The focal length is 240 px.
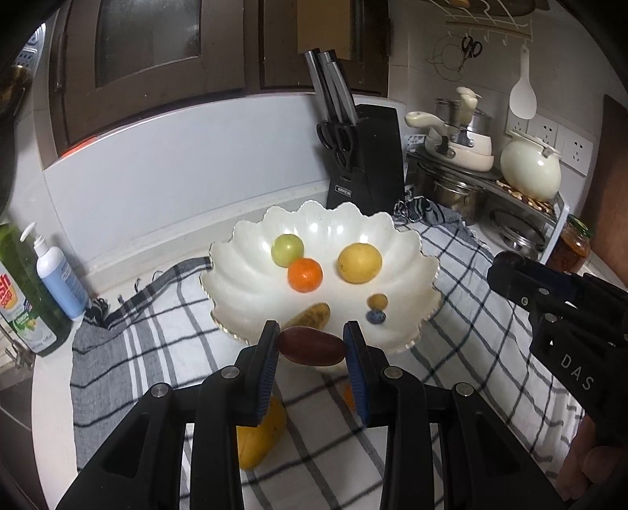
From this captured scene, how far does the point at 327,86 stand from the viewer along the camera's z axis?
0.982 ft

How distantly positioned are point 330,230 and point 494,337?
0.994 feet

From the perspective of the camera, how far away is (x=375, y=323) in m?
0.274

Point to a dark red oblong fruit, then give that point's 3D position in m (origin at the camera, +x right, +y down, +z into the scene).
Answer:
[311,346], at (0.000, 0.036, 0.105)

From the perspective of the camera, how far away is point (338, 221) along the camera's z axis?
1.264 feet

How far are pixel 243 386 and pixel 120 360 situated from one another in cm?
29.3

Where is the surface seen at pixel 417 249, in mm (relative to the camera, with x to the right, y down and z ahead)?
(144, -23, 307)

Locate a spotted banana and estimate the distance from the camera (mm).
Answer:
[311, 315], 254 mm

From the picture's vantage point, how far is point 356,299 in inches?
12.20

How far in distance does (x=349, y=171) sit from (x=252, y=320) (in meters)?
0.297

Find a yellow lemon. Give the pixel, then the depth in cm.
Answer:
[359, 263], 30.1 cm

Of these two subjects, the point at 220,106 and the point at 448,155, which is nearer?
the point at 220,106

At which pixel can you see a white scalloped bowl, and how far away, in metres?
(243, 283), 0.317 metres

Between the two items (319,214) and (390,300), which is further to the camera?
(319,214)

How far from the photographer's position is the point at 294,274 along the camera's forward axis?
0.999 ft

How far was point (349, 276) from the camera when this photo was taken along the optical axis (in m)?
0.315

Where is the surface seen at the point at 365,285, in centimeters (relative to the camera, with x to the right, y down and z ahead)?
(7.4, 2.7, 32.8)

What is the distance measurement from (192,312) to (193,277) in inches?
2.75

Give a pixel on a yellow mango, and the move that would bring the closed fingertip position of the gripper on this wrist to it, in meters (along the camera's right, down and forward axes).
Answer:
[260, 439], offset (-0.041, 0.107, 0.028)

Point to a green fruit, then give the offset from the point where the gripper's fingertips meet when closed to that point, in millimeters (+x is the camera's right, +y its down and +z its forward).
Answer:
(287, 250), offset (-33, -58, 206)

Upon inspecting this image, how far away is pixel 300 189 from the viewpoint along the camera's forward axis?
0.475 meters

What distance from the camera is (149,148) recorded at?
0.899ft

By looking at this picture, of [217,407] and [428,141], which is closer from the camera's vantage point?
[217,407]
